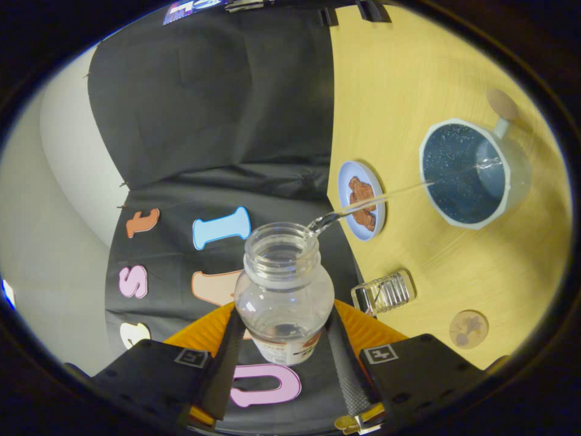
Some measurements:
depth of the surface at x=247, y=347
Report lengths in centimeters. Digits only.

52.6

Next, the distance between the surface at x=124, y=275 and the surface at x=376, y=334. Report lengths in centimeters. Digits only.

120.6

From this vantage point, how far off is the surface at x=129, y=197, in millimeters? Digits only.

1159

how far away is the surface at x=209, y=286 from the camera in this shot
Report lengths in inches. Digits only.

26.5

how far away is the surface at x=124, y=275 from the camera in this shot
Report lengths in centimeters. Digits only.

75.7

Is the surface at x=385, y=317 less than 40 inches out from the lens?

Yep.

